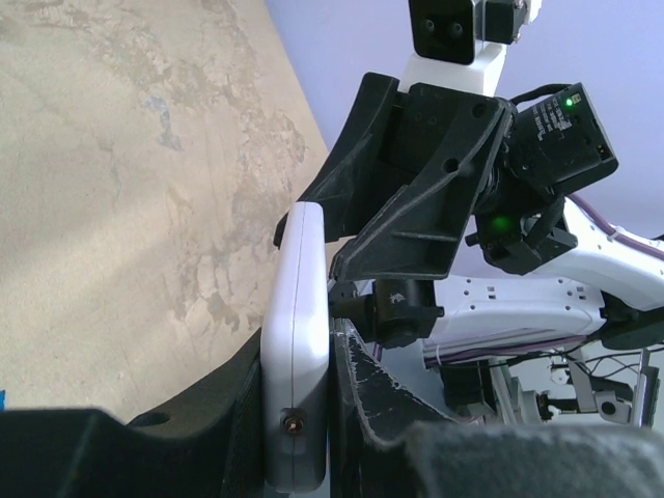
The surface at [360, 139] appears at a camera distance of two hundred forty-nine millimetres.
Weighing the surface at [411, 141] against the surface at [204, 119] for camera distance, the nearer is the surface at [411, 141].
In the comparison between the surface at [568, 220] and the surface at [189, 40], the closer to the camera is the surface at [568, 220].
